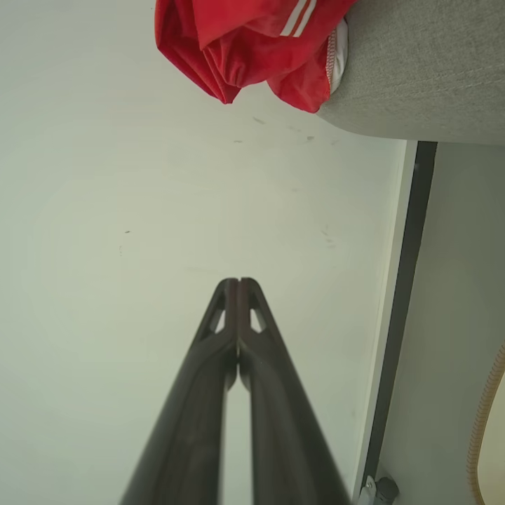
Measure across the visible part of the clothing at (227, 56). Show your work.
True size ≈ 13.0 cm
Endpoints: (165, 56), (326, 56)
Size in the image = 326 - 165 = 161 px
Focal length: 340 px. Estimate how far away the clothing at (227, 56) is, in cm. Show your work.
Depth = focal length * true size / size in the image = 340 * 13.0 / 161 = 27.5 cm
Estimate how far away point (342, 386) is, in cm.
87.1
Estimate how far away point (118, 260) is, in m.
0.650
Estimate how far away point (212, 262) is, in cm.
67.8
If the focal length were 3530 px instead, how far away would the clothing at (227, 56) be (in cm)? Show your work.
Depth = focal length * true size / size in the image = 3530 * 13.0 / 161 = 285.0 cm
